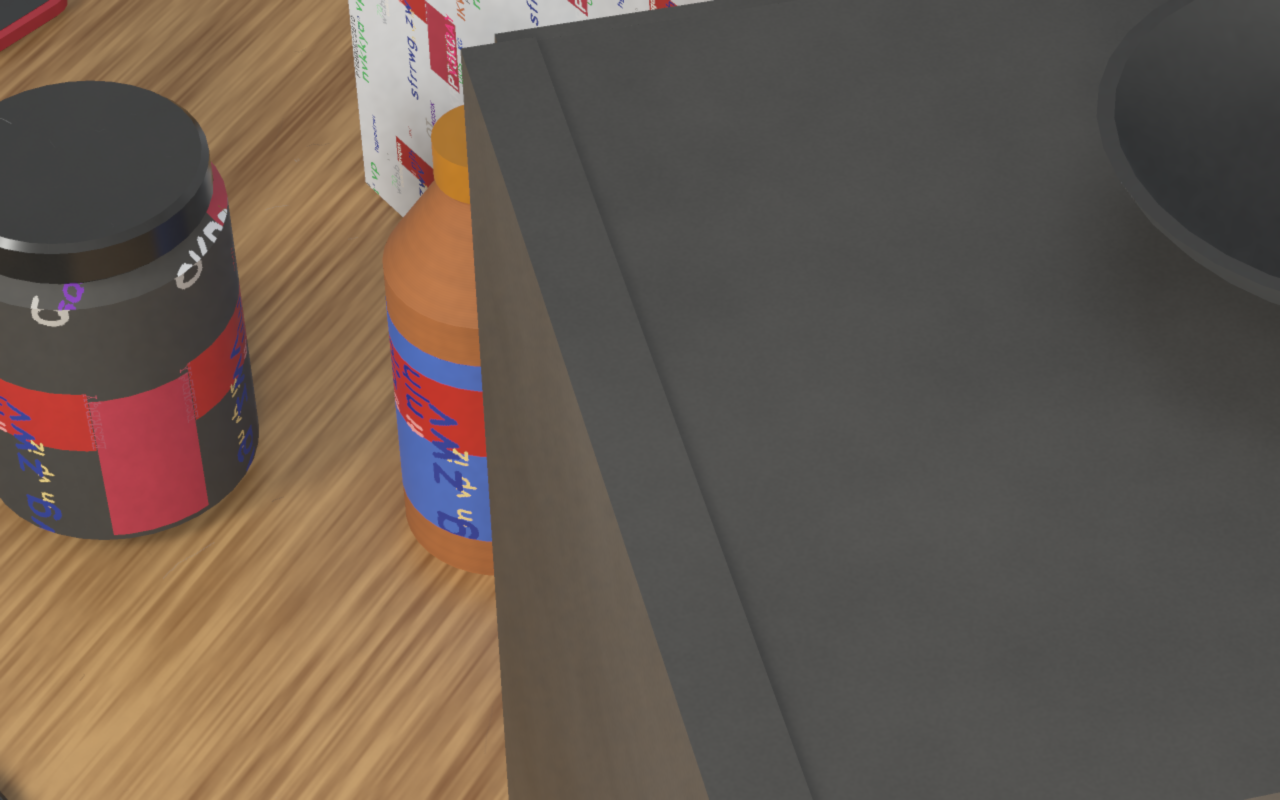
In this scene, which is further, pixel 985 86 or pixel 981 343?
pixel 985 86

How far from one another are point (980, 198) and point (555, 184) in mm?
75

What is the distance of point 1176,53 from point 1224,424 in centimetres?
8.2

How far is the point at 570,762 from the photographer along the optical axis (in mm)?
577

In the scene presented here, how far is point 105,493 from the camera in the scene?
34.99 inches

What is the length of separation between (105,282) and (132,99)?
0.066 m

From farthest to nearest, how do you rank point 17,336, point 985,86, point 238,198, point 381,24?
point 238,198 > point 381,24 > point 17,336 > point 985,86

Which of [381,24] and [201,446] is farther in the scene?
[381,24]

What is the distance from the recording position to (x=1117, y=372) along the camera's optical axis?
0.489 meters

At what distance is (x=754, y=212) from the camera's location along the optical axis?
520 mm

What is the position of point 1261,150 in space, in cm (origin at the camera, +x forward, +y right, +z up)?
(52.4, 11.0, 4.4)

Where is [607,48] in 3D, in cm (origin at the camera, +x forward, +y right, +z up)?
(55.5, -0.6, 6.6)

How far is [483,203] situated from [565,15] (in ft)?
1.015

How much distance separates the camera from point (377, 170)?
40.16 inches

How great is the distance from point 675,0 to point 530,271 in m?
0.306

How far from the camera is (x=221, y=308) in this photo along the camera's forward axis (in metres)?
0.874

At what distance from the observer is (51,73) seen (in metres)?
1.081

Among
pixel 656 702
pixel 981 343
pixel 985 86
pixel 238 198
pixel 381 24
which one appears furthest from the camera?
pixel 238 198

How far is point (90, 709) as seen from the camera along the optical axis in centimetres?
86.1

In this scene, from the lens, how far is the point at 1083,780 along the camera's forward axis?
1.401 ft

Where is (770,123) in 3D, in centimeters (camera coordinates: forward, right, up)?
(53.8, 2.4, 5.0)

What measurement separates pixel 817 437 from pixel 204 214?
0.412 meters

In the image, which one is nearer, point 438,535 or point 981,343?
point 981,343
